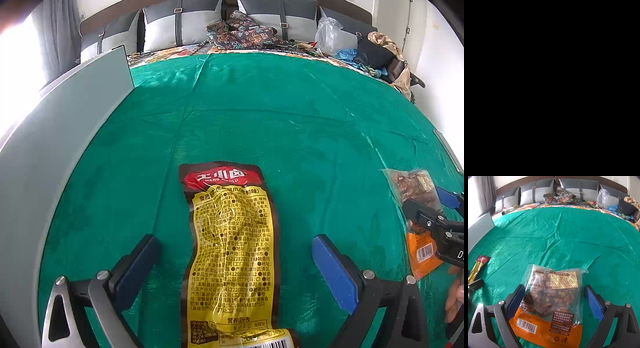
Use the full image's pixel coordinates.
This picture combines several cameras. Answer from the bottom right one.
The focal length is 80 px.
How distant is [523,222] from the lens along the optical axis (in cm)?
28.9

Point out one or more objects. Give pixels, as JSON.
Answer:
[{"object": "plastic bag", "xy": [603, 198]}]

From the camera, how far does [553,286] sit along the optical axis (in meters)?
0.098

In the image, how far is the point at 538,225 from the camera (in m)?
0.256

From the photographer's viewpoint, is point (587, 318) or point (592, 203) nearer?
point (587, 318)

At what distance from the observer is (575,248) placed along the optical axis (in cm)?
17.0

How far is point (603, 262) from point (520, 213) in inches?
19.77

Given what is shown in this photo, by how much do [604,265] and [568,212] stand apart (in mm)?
316

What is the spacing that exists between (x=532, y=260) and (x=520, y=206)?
1240 mm

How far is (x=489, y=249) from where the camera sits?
20.1 cm

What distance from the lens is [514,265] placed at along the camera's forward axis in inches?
5.95

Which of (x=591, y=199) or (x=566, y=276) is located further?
(x=591, y=199)

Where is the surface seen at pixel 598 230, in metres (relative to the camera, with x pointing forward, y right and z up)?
(0.221, 0.143, 0.102)

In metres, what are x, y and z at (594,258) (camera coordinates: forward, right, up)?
(0.149, 0.082, 0.007)

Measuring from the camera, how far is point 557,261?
0.151 meters

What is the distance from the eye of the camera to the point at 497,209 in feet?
3.372

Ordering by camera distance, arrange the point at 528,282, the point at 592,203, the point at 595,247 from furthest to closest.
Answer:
the point at 592,203, the point at 595,247, the point at 528,282

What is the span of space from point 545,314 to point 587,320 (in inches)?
2.30
